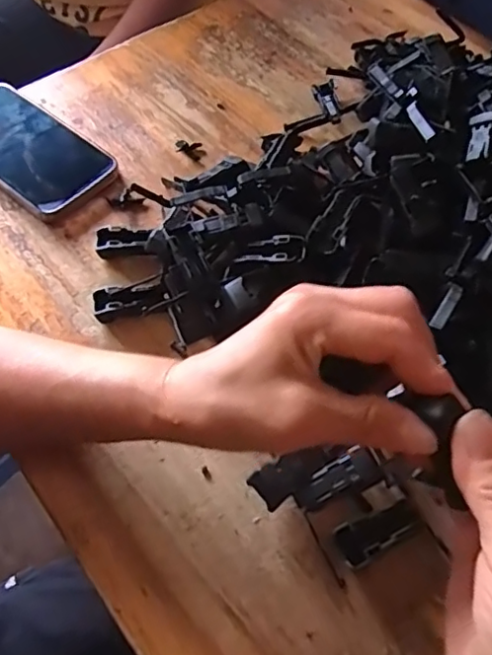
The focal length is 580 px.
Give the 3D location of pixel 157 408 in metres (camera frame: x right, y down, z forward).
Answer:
(-0.040, 0.033, 0.263)

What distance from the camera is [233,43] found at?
51.7cm

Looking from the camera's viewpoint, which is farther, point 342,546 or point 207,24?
point 207,24

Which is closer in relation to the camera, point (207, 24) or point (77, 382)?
point (77, 382)

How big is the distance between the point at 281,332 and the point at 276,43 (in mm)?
396

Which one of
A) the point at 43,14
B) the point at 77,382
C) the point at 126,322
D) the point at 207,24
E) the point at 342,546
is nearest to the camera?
the point at 77,382

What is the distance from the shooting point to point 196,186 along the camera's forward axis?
0.386m

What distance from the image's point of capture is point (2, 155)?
1.356ft

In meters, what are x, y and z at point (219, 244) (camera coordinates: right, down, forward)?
(-0.018, -0.057, 0.377)

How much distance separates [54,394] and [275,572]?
144mm

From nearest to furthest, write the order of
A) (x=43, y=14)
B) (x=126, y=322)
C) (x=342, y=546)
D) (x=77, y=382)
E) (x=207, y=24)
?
(x=77, y=382)
(x=342, y=546)
(x=126, y=322)
(x=207, y=24)
(x=43, y=14)

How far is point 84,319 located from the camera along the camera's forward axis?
1.221ft

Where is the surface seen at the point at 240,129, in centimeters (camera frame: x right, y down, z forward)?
(-0.6, -16.8, 46.5)

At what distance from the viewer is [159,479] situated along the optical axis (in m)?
0.335

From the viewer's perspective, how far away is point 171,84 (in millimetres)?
483

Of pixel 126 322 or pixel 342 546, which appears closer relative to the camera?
pixel 342 546

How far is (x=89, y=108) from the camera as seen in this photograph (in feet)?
1.511

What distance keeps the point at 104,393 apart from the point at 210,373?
0.054 meters

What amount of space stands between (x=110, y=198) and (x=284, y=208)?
131mm

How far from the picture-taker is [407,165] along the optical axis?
366 mm

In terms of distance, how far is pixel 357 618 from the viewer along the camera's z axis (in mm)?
318

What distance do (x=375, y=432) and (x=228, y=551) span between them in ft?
0.404

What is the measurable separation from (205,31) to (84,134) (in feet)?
0.587
